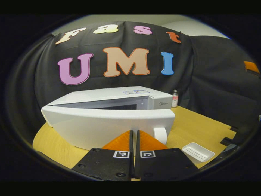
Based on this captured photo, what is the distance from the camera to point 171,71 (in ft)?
2.336

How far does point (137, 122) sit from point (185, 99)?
3.100 feet

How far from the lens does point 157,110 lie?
15.8 cm

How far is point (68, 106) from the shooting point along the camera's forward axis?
19.1 cm

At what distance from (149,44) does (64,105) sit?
2.419 ft

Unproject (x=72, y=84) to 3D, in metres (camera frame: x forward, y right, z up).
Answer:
(0.549, -0.445, 0.115)

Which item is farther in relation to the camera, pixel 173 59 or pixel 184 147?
pixel 173 59

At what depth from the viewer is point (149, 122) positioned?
143 millimetres

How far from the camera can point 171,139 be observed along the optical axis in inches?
11.85

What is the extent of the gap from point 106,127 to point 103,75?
53.2 centimetres

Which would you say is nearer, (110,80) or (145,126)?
(145,126)

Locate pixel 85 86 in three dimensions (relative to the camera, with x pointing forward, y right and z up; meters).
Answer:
(0.584, -0.340, 0.098)

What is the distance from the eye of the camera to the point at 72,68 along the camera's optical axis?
1.672 ft

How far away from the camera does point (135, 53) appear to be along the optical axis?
590mm

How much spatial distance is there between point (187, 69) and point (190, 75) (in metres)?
0.080

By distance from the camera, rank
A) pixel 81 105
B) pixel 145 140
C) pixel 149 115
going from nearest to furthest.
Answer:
pixel 145 140 < pixel 149 115 < pixel 81 105

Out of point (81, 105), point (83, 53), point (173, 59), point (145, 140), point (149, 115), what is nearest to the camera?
point (145, 140)

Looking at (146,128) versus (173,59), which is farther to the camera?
(173,59)

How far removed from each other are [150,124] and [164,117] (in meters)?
0.029

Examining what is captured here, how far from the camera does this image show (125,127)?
0.146 m

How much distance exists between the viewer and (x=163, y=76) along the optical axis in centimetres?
71.8

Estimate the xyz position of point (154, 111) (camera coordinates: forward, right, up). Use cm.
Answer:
(15.3, 4.3, -2.8)

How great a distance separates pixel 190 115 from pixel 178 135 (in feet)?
0.853
